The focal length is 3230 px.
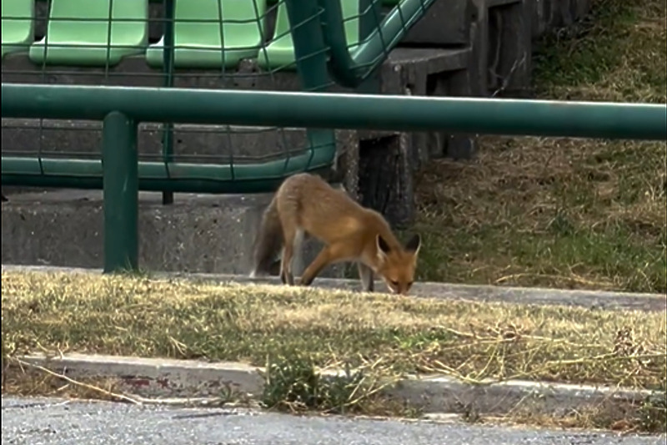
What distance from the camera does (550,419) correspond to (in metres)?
11.1

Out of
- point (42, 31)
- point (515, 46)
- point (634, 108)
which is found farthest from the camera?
point (515, 46)

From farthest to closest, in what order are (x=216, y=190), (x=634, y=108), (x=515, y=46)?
(x=515, y=46), (x=216, y=190), (x=634, y=108)

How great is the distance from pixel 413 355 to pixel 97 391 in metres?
1.16

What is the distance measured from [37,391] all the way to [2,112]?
8.32ft

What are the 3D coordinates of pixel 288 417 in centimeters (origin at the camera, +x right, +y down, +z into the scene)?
(-16, 66, 1103)

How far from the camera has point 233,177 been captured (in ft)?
61.5

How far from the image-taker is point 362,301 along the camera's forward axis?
13.8m

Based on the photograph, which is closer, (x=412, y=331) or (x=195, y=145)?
(x=412, y=331)

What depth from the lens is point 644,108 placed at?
11.3 metres

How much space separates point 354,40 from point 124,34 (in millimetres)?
1619

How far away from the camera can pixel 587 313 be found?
13.6m

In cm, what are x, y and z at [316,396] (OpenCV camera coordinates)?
(-6, 60, 1120)

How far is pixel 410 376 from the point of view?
11453 mm

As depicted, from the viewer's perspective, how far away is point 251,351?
11.9 meters

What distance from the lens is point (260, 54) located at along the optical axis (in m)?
20.6

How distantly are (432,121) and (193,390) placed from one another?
65.9 inches

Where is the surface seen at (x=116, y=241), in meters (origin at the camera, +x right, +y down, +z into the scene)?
(-1.05, 0.09, 15.62)

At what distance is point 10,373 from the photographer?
11734 mm

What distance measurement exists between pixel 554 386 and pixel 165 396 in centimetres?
144

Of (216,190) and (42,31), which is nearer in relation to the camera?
(216,190)

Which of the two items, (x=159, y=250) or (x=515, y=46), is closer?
(x=159, y=250)

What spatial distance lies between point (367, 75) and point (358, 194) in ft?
13.0
